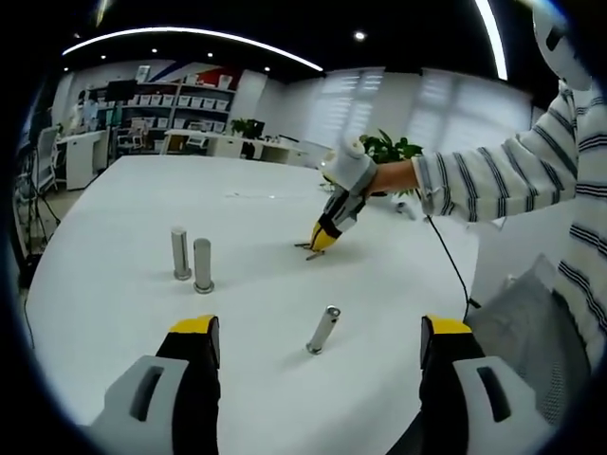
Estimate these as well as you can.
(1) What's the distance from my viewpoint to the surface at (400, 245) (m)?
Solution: ~0.543 meters
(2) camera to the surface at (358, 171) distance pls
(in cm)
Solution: ~28.5 centimeters
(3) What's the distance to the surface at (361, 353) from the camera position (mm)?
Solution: ~196 millimeters
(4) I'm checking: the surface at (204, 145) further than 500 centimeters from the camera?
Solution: no
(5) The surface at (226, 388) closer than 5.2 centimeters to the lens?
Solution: no
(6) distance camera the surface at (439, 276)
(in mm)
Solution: ~436 millimeters
